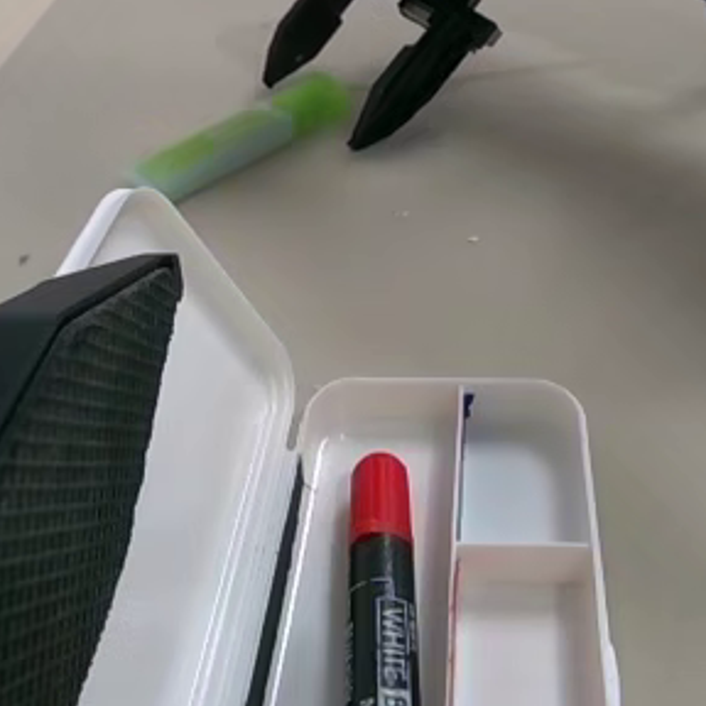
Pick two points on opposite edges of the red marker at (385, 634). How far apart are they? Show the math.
Real span ≈ 1.6 cm
Edges: (346, 634), (415, 634)
Apparent span = 415 − 346 = 69 px
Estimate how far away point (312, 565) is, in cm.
26.0
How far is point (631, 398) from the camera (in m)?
0.300
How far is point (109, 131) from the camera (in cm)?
45.7
